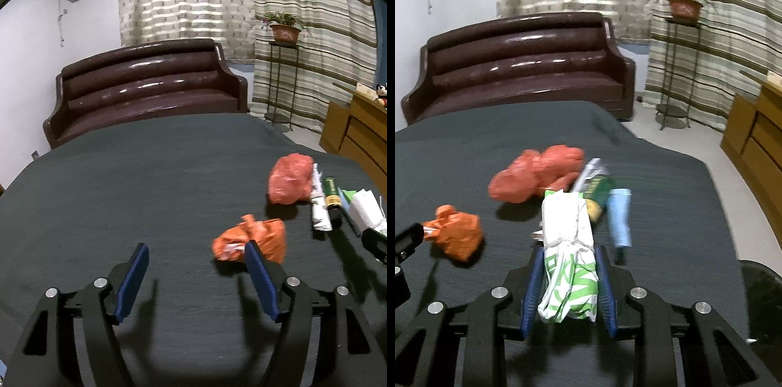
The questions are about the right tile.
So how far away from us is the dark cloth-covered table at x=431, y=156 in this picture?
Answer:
Approximately 31.0 cm
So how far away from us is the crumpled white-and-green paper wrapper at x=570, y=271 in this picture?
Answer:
Approximately 9.9 cm
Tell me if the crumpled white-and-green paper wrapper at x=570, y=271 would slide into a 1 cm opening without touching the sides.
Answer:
No
